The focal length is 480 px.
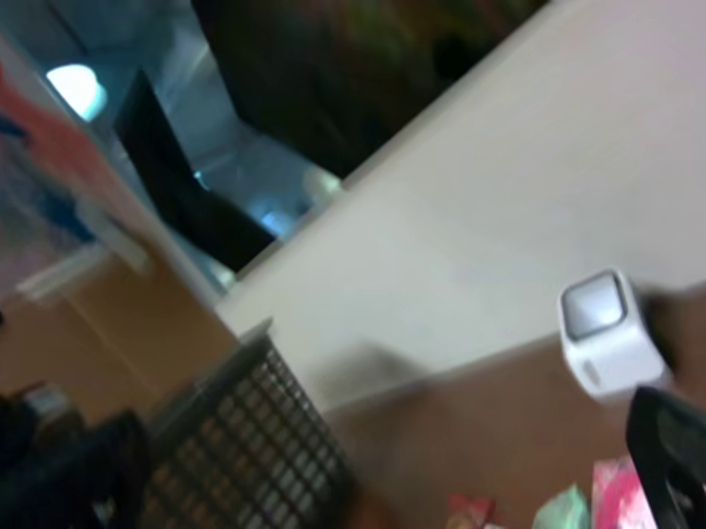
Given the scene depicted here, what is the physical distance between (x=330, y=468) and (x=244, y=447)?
0.15m

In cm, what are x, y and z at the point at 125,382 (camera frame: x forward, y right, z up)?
(99.5, -46.4, -24.2)

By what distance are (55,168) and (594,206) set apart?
1.11m

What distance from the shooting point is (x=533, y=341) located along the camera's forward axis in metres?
0.71

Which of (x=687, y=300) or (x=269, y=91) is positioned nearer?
(x=687, y=300)

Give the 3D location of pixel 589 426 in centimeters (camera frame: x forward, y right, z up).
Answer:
(48.9, 24.8, -17.1)

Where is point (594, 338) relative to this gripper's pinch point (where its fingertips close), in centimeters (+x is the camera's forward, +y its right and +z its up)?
(40.1, 25.4, -4.5)

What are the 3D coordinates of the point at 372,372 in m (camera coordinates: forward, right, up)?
(0.941, 0.040, -0.213)

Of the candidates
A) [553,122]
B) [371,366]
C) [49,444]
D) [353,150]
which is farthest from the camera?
[353,150]

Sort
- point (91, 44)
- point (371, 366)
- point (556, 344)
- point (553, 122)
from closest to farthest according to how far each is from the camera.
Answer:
point (553, 122) < point (556, 344) < point (371, 366) < point (91, 44)

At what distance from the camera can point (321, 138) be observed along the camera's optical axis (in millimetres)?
1160

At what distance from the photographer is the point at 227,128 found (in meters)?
1.32

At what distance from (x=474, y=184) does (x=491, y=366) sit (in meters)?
0.29

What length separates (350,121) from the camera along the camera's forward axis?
3.583ft

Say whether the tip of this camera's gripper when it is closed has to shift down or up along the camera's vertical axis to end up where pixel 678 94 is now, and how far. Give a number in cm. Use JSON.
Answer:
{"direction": "up", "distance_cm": 20.9}

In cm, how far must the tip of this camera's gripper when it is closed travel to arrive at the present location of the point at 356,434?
83.8

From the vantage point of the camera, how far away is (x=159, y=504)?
1.779 ft

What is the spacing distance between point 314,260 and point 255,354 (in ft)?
0.79

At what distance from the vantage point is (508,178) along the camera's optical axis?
60.9 centimetres

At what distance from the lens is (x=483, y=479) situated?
1.755ft

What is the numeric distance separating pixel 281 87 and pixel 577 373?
95.9 cm

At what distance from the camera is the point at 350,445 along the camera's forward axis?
86.1 cm

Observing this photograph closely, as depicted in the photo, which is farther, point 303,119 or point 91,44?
point 91,44

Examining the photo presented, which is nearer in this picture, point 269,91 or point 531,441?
point 531,441

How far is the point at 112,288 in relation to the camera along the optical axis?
106.2cm

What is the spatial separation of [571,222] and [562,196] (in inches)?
1.46

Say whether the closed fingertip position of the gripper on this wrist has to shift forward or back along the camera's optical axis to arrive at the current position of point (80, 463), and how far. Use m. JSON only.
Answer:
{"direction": "back", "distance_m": 0.018}
